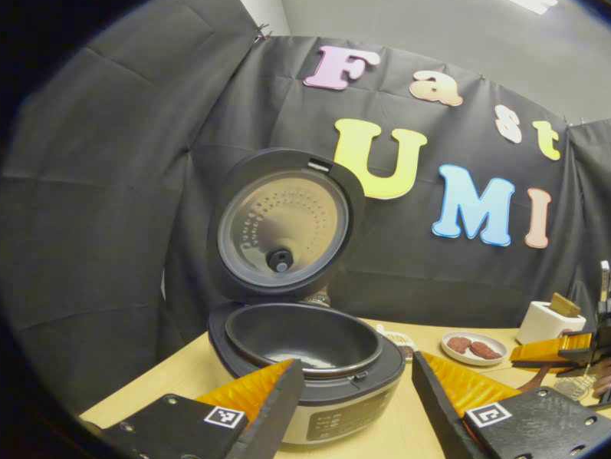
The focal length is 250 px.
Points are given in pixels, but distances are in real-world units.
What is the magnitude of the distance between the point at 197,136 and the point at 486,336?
1.31m

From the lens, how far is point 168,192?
73.5 cm

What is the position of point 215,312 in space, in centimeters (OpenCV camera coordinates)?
(-13.8, 13.3, 32.5)

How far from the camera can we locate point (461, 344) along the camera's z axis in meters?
0.53

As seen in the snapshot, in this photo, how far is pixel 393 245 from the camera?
32.10 inches

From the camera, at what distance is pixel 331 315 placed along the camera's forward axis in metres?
0.40

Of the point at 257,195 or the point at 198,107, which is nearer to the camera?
the point at 257,195

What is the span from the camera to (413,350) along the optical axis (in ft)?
1.69

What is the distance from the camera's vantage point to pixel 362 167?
2.742ft

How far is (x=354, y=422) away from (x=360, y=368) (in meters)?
0.08

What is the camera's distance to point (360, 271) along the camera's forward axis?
820 mm

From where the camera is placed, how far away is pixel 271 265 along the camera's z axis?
386 mm

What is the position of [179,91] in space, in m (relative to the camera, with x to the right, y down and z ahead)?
(-0.495, -0.556, 0.667)

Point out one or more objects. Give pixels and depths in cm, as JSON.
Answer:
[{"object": "rice cooker", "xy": [326, 388], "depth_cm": 20.0}]

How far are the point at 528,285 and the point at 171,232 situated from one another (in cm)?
150.3

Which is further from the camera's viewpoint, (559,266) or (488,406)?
(559,266)

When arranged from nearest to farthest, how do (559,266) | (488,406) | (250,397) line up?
1. (488,406)
2. (250,397)
3. (559,266)

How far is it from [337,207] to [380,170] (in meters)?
0.53
